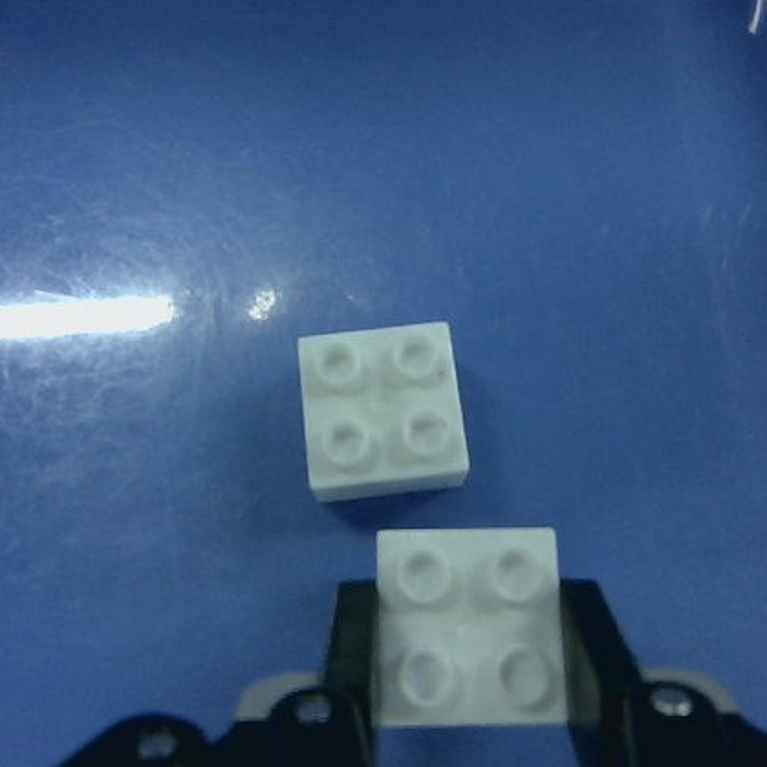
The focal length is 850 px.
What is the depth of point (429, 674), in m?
0.143
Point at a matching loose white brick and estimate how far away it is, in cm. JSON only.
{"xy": [383, 410], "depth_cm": 17.2}
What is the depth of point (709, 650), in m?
0.176
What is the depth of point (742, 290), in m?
0.204
